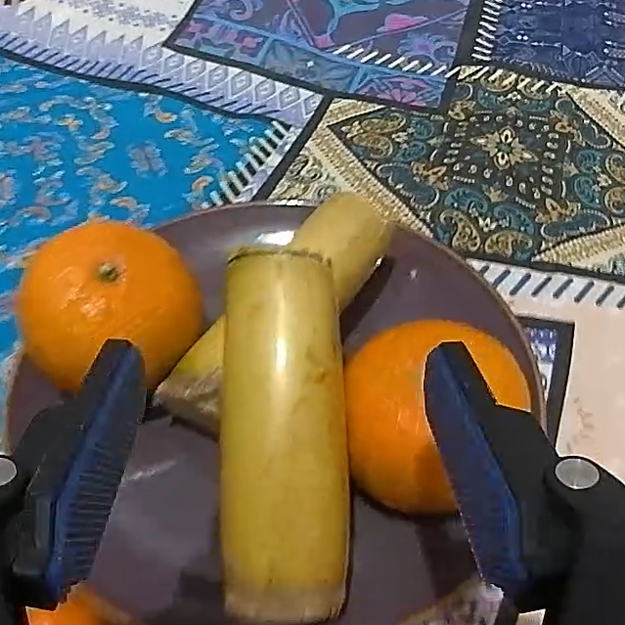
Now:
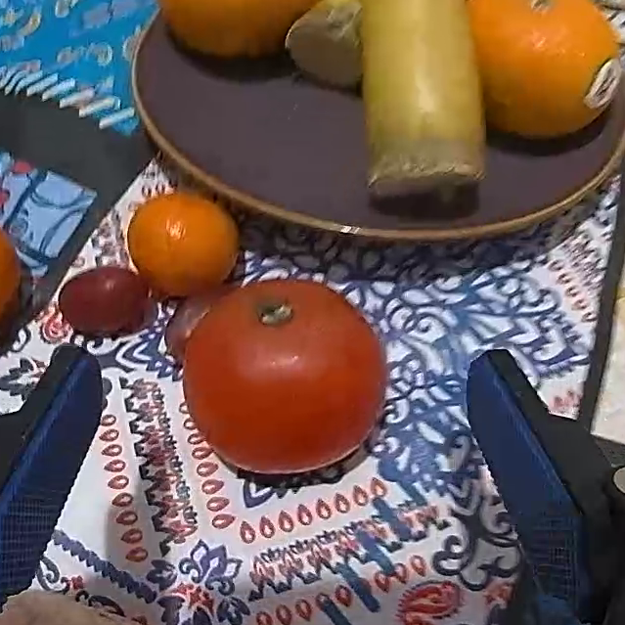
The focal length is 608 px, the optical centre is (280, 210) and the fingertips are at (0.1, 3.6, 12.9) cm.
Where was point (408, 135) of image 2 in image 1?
[254, 584]
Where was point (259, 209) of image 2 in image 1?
[122, 618]
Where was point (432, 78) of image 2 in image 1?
[285, 515]
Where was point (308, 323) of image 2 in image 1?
out of view
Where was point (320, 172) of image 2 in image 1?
[188, 550]
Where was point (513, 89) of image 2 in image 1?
[391, 483]
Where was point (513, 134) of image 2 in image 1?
[396, 510]
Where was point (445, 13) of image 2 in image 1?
[306, 425]
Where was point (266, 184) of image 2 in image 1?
[132, 574]
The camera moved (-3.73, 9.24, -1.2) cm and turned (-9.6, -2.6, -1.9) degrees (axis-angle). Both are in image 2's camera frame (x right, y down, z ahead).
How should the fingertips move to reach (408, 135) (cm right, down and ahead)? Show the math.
Match in image 1: (254, 584)
Lens distortion: too large to triangulate
Estimated depth ~ 16.0 cm
Right of the camera = (x - centre x) * depth / focal length = (408 - 280) * 16.0 / 608 = 3.4 cm
Down from the camera = (y - centre y) * depth / focal length = (135 - 210) * 16.0 / 608 = -2.0 cm
From the fingertips = (right, down, depth) - fingertips = (3.4, -2.0, 16.0) - (0.1, 3.6, 12.9) = (3.3, -5.6, 3.1) cm
If I closed now, would that point be between the fingertips? no
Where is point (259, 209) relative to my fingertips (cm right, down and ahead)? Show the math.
Match in image 1: (122, 618)
Lens distortion: too large to triangulate
Estimated depth ~ 17.2 cm
Right of the camera = (x - centre x) * depth / focal length = (259 - 280) * 17.2 / 608 = -0.6 cm
Down from the camera = (y - centre y) * depth / focal length = (209 - 210) * 17.2 / 608 = 0.0 cm
From the fingertips = (right, down, depth) - fingertips = (-0.6, 0.0, 17.2) - (0.1, 3.6, 12.9) = (-0.7, -3.6, 4.3) cm
If I closed now, would that point be between the fingertips? no
